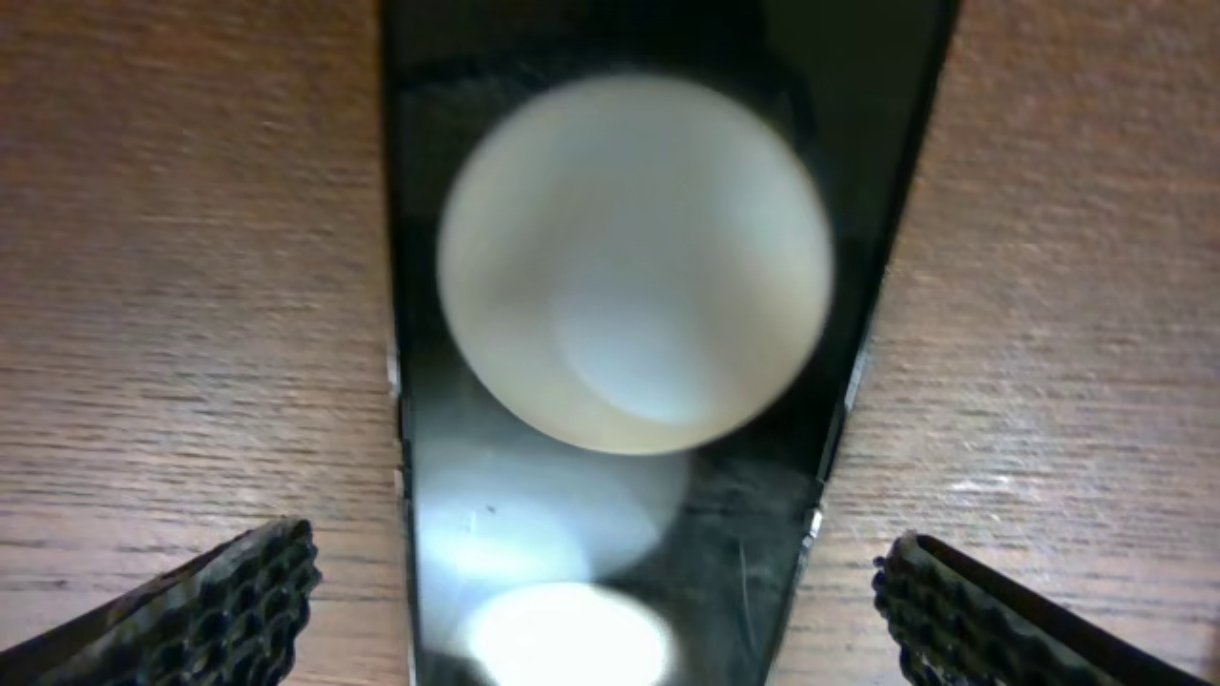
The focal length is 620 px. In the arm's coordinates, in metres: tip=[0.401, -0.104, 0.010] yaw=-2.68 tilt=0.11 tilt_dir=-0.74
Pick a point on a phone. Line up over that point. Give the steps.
Phone: at (607, 564)
Going straight down, the gripper lands at: (610, 498)
Offset right in the picture ~ 0.000 m
Offset up in the picture ~ -0.016 m
Picture right, in the arm's axes = (cos(yaw), sin(yaw)) = (cos(-2.68), sin(-2.68)) = (-0.895, -0.445)
Picture up, in the arm's axes = (-sin(yaw), cos(yaw)) = (0.445, -0.895)
Move = offset right * picture right + offset up * picture up = 0.000 * (-0.895, -0.445) + (-0.016) * (0.445, -0.895) = (-0.007, 0.014) m
Goal = tip + move = (0.401, -0.104) + (-0.007, 0.014) = (0.394, -0.090) m
Length of the move = sqrt((-0.007)**2 + 0.014**2) = 0.016 m
Lined up before moving (within 0.02 m)? 0.016 < 0.02, so yes
